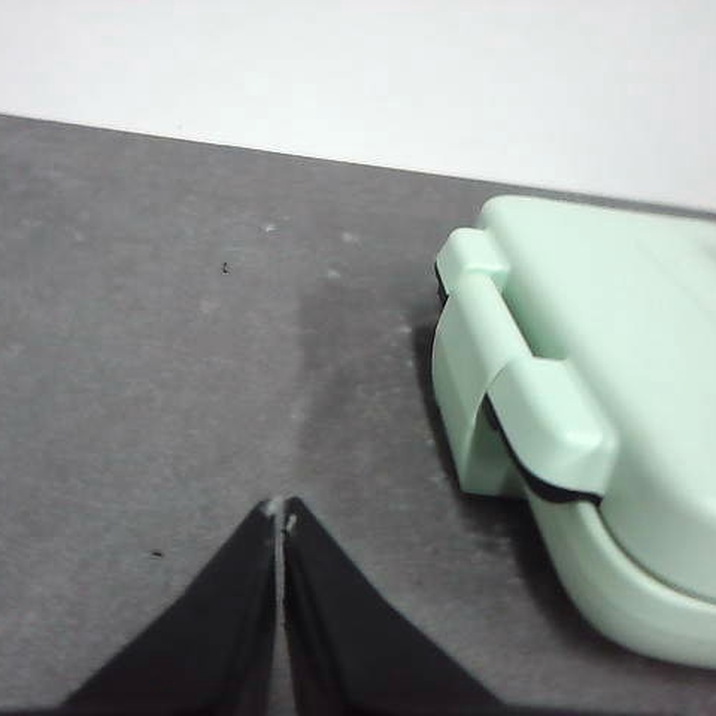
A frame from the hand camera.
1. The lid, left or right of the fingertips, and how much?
right: 145 mm
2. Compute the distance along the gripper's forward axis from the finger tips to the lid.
173 mm
